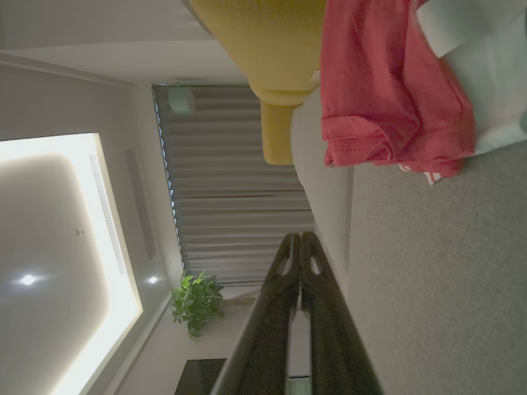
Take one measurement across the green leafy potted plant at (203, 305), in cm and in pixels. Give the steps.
Actual span ≈ 61.5 cm
Endpoints: (172, 306), (221, 305)
Span in pixels = √((221 - 172)² + (306 - 305)²) = 49 px
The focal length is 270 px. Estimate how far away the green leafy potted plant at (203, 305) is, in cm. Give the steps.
Distance = focal length × actual span / span in pixels = 270 × 61.5 / 49 = 338.9 cm
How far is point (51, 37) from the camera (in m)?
1.552
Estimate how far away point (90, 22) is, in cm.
154.0
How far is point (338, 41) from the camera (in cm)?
20.1
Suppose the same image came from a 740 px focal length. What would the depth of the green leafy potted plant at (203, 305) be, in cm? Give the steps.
Distance = focal length × actual span / span in pixels = 740 × 61.5 / 49 = 928.8 cm
